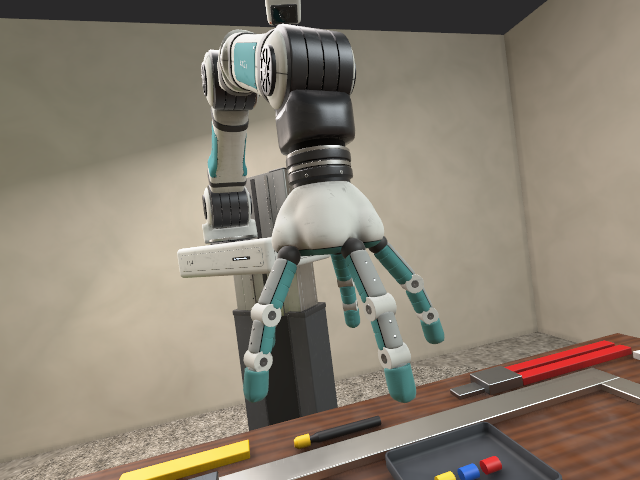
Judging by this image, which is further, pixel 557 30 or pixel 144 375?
pixel 557 30

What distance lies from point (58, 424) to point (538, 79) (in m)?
4.28

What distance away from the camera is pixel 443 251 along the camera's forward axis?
2.71 meters

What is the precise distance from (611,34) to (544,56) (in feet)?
1.57

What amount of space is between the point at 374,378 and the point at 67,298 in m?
2.16

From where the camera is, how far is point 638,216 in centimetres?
209.7

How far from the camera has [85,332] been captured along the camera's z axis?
6.794 ft

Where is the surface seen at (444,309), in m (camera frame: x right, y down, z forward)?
(1.048, 0.585, 2.710)

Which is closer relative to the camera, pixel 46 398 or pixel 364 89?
pixel 46 398

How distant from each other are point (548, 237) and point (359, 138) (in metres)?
1.81

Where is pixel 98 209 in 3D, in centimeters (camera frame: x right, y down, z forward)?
(-144.3, -19.9, 209.8)

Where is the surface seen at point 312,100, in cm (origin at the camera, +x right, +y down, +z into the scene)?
(-0.6, -11.2, 25.9)

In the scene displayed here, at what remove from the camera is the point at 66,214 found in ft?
6.74

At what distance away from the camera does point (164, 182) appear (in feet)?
7.21

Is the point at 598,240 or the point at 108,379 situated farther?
the point at 598,240

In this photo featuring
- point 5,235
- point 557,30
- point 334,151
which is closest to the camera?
point 334,151

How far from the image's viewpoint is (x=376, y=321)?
0.22m

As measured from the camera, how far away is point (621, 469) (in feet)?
1.38

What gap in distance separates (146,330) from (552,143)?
3358mm

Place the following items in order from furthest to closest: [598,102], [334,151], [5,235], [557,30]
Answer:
[557,30]
[598,102]
[5,235]
[334,151]

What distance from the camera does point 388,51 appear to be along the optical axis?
2615mm

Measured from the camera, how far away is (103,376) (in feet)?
6.87

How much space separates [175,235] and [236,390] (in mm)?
1174
